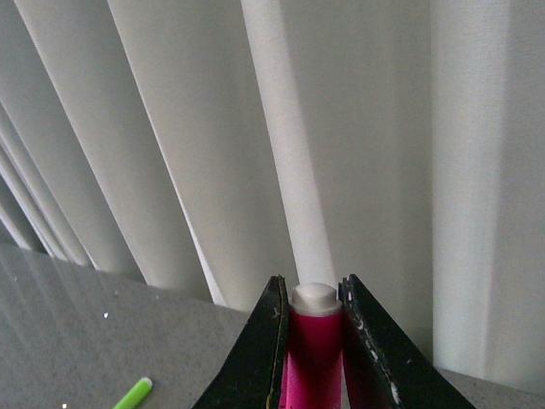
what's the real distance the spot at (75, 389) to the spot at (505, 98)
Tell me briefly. Best guess: 52.3 centimeters.
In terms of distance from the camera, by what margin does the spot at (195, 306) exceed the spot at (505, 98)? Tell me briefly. The spot at (195, 306) is farther by 31.6 centimeters.
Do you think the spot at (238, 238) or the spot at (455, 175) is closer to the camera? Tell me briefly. Should be the spot at (455, 175).
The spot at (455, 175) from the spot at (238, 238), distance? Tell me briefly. ~26.2 centimeters
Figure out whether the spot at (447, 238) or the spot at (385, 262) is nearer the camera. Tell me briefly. the spot at (447, 238)
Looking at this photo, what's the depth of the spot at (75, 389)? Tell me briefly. That's 45.3 centimeters.
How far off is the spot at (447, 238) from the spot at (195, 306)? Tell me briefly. I get 36.4 centimeters.
